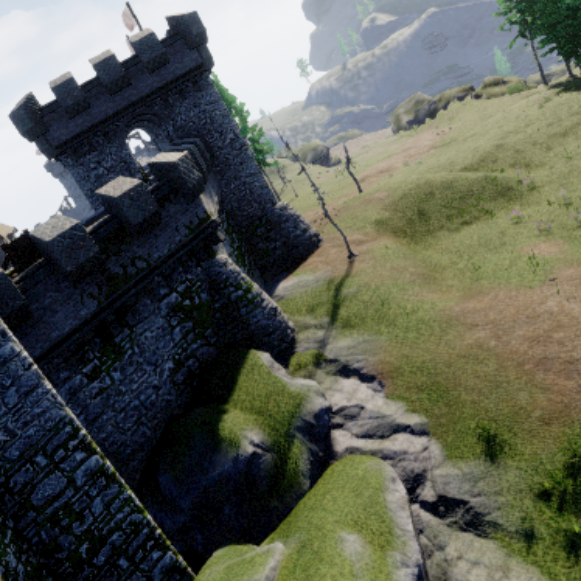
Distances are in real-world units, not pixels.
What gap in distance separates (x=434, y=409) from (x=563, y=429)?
146 inches

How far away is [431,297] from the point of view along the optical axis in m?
22.0

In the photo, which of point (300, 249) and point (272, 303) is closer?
point (272, 303)

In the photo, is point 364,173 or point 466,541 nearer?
point 466,541

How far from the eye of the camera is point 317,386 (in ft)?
62.4

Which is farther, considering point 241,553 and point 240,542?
point 240,542

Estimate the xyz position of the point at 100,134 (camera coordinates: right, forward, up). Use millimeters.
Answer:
(-10908, 26589, 8955)

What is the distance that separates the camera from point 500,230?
25894 millimetres

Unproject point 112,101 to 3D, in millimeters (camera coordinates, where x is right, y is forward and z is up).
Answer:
(-9962, 25867, 10585)

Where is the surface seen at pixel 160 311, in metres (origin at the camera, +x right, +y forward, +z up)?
(-5.34, 20.05, -0.80)

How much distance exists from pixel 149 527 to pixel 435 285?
15.5 metres

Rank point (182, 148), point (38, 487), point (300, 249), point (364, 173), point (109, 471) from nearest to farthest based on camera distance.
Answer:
point (38, 487), point (109, 471), point (182, 148), point (300, 249), point (364, 173)

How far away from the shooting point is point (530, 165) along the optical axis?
108 ft

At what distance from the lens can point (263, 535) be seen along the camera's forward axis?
16.9 meters

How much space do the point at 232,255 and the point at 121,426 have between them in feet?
33.6

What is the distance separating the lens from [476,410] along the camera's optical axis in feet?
54.5

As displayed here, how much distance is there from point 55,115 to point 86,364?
15.2 metres

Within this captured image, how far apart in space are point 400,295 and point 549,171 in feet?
48.4

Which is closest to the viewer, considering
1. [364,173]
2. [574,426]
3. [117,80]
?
[574,426]

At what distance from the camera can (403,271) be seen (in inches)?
970

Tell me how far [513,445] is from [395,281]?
9889mm

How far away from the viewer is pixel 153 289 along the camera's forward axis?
773 inches

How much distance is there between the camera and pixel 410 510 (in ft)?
50.7
